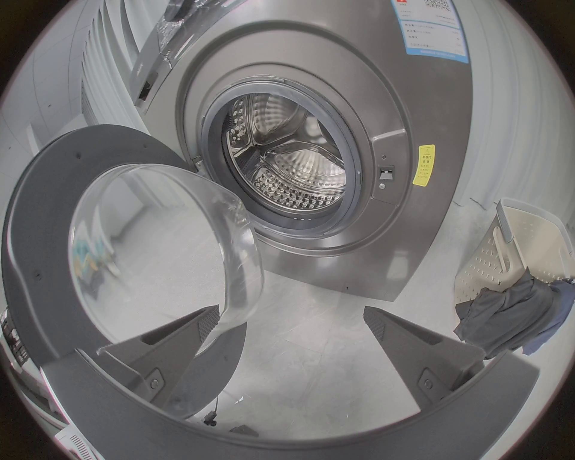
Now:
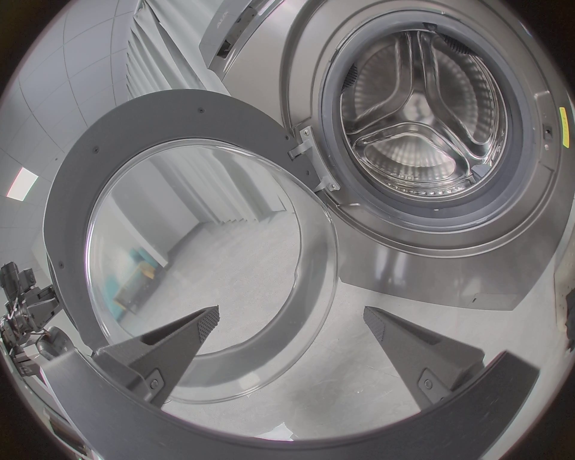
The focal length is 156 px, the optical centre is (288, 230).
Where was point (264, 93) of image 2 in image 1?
[171, 134]
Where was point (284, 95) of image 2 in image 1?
[182, 138]
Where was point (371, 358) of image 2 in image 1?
[271, 325]
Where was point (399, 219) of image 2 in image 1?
[265, 227]
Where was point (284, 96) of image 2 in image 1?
[182, 139]
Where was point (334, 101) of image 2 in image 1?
[209, 149]
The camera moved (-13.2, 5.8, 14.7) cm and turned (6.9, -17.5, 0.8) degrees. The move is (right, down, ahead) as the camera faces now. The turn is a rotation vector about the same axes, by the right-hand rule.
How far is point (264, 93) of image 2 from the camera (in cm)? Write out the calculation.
Same point in image 1: (171, 134)
Lens distortion: too large to triangulate
Depth ≈ 21.5 cm
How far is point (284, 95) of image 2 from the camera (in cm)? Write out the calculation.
Same point in image 1: (182, 138)
Lens distortion: too large to triangulate
Depth ≈ 20.6 cm
